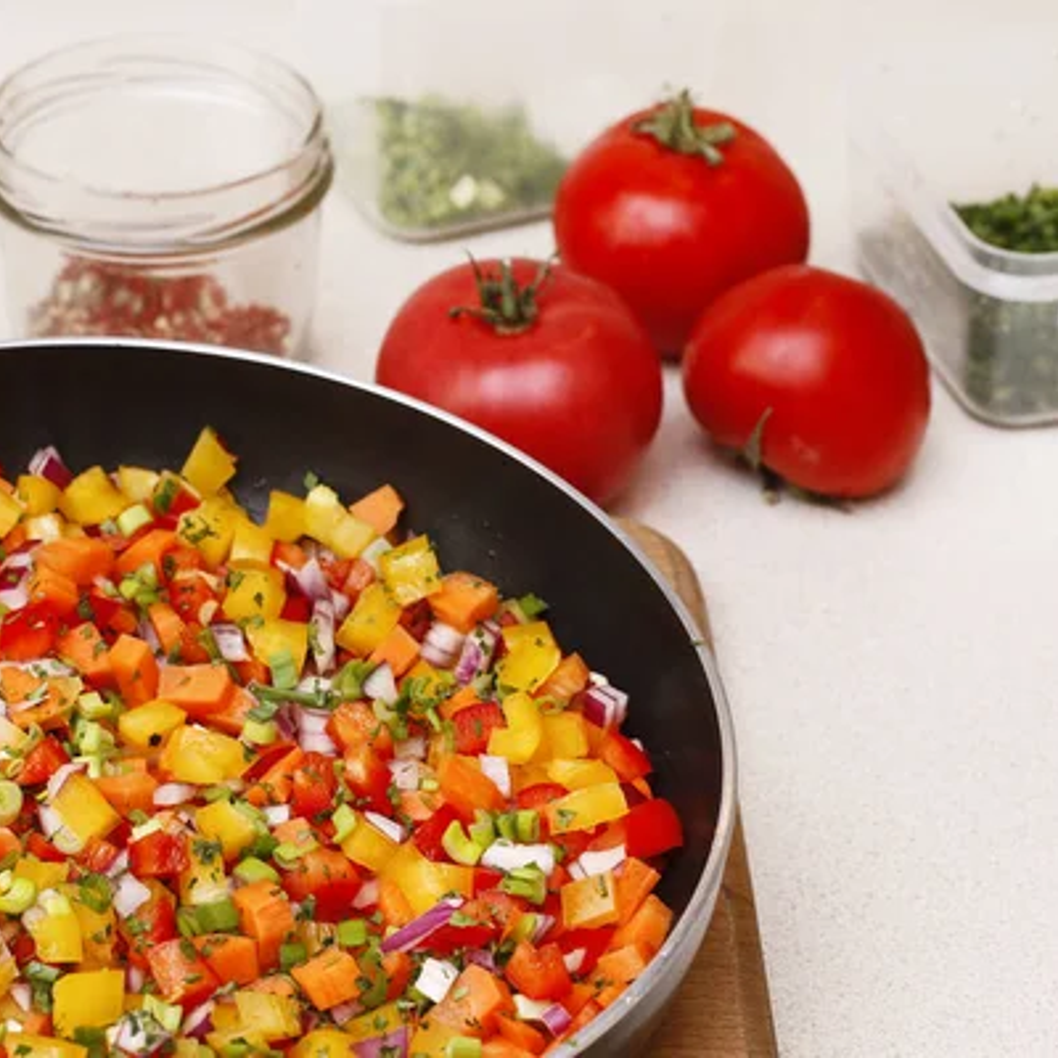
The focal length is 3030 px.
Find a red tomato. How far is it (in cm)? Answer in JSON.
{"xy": [532, 366], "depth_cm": 75.6}
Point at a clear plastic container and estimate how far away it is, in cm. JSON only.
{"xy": [1040, 294], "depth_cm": 79.6}
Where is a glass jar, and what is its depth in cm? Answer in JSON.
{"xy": [160, 194], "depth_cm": 76.5}
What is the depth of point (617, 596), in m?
0.675
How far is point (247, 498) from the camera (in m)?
0.731
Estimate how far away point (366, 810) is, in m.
0.649
